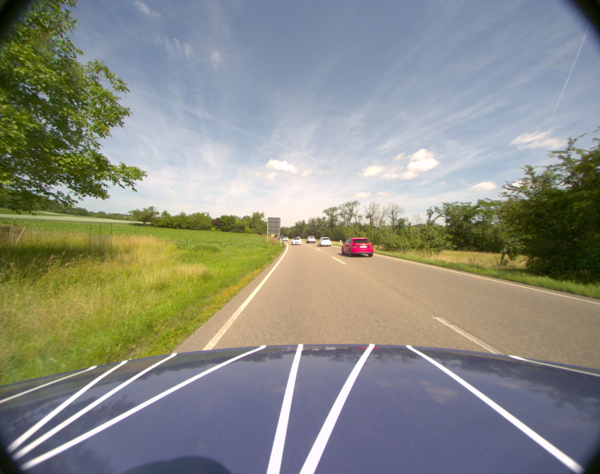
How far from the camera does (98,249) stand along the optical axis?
11.8m

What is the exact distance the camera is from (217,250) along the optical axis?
62.4 ft

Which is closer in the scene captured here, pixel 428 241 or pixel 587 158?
pixel 587 158

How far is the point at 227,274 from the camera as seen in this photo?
31.4 ft

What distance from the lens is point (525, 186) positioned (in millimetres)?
8664

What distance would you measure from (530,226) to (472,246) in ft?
217

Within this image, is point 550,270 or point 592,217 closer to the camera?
point 592,217

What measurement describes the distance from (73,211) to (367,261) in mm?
13716

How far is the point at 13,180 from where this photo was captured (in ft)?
17.5

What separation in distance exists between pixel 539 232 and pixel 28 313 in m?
16.1

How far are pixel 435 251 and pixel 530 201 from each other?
1305cm

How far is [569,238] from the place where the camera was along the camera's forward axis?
340 inches

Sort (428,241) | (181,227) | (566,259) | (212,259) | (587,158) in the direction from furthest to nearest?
1. (181,227)
2. (428,241)
3. (212,259)
4. (566,259)
5. (587,158)

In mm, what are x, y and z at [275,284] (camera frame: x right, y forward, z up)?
(-926, 7618, -1622)

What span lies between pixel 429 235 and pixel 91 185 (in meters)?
31.8

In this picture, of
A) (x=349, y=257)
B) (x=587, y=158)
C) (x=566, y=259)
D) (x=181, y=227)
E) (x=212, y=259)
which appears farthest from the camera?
(x=181, y=227)

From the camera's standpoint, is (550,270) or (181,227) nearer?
(550,270)

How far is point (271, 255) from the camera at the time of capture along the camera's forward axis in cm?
1694

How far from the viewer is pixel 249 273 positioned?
9765 mm

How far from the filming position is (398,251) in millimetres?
22513

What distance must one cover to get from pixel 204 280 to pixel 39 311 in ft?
12.6

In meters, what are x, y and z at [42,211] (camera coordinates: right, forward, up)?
(-9.63, 7.83, 1.03)

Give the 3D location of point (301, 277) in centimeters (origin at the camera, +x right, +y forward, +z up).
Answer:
(-1, 886, -159)
